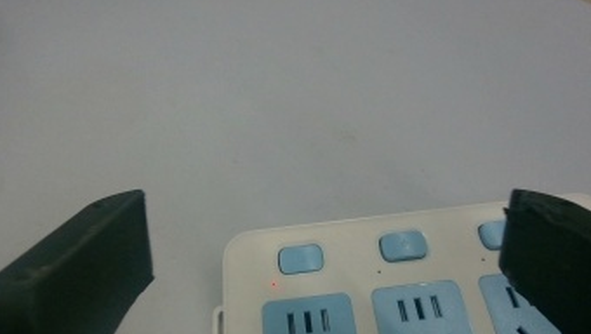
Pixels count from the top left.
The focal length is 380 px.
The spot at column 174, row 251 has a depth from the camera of 7 inches.
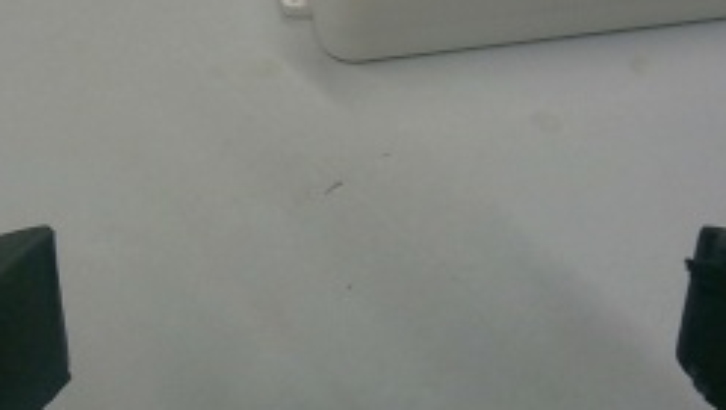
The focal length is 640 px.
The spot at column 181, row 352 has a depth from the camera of 6 inches.
